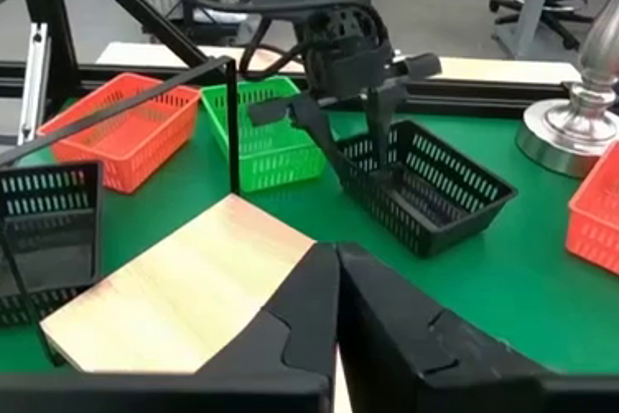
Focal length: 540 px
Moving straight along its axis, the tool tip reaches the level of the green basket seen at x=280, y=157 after 40 centimetres.
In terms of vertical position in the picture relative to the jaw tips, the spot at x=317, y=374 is further down.
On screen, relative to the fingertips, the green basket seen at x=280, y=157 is higher.
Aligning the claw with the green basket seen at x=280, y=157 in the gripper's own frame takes 1 centimetre to the left and 11 centimetres down.
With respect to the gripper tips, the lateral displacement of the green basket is 1 centimetre left.
